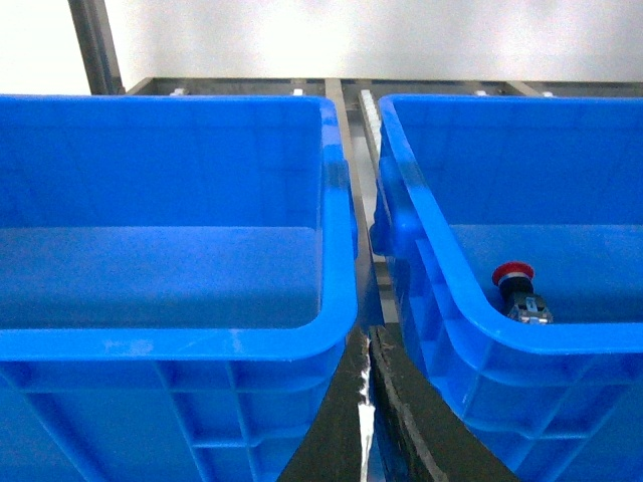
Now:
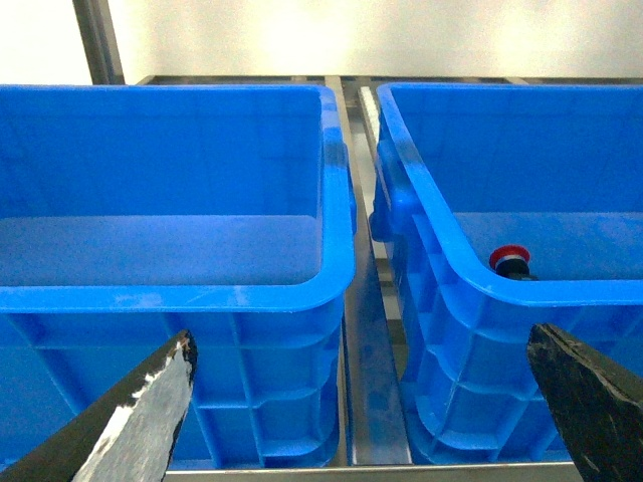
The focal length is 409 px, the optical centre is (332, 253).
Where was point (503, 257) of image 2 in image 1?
[507, 274]
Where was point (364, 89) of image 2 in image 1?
[364, 93]
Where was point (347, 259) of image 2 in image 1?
[348, 298]
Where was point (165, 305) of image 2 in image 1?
[157, 353]
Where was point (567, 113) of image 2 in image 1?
[572, 126]
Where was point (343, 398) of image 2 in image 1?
hidden
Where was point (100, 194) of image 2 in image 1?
[96, 205]
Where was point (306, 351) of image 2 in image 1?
[306, 393]
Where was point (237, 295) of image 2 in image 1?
[233, 341]
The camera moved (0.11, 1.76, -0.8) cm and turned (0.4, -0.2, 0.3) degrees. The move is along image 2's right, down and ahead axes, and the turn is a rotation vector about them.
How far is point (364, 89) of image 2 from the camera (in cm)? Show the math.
In image 1: (364, 93)
Lens distortion: small
Without the rotation = (364, 93) rotated by (-0.4, 0.2, -0.3) degrees = (365, 96)
Disparity in y = 96 − 89 = 7 px, too small to triangulate
Estimated depth ≈ 97.0 cm
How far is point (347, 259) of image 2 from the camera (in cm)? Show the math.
In image 1: (348, 298)
Lens distortion: small
Without the rotation = (348, 298) rotated by (-0.4, 0.2, -0.3) degrees = (350, 301)
Disparity in y = 301 − 259 = 42 px
Pixels from centre = 301 − 253 = 48 px
Depth = (focal length × move down − pixels from centre × move ahead) / disparity = (409 × 1.76 − 48 × (-0.8)) / 42 = (719.84 − (-38.4)) / 42 = 758.24 / 42 = 18.1 cm
